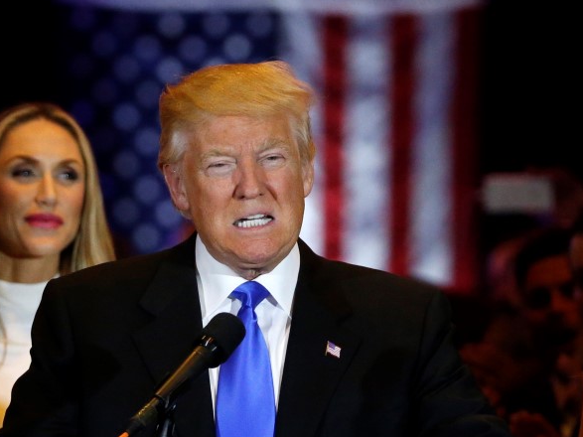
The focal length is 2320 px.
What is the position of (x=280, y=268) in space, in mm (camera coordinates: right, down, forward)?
(-25, 116, 5359)

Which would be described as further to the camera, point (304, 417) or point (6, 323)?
point (6, 323)

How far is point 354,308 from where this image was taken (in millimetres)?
5316

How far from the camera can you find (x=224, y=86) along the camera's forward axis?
5.36 meters

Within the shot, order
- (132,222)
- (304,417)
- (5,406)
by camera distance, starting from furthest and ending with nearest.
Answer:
(132,222)
(5,406)
(304,417)

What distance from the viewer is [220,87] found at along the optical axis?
5.36 m

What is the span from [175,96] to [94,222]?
2.27 meters

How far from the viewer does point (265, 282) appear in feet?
17.4

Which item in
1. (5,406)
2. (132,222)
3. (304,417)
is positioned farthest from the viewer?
(132,222)

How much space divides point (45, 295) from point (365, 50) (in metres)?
13.4

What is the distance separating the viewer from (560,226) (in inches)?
408

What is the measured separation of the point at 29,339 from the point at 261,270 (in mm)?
2233

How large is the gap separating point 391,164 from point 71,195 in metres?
11.2

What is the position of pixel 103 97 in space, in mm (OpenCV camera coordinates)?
(-1442, -927, 17841)

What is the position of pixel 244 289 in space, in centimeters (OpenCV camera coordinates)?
(-10, 16, 521)

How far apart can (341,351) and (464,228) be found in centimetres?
1344

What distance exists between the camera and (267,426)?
5000 mm

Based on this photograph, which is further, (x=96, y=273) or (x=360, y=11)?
(x=360, y=11)

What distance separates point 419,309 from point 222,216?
1.63 feet

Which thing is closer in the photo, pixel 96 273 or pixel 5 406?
pixel 96 273

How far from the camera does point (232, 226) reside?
5.30m

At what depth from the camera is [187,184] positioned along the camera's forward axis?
5.58 metres

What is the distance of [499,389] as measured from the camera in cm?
809
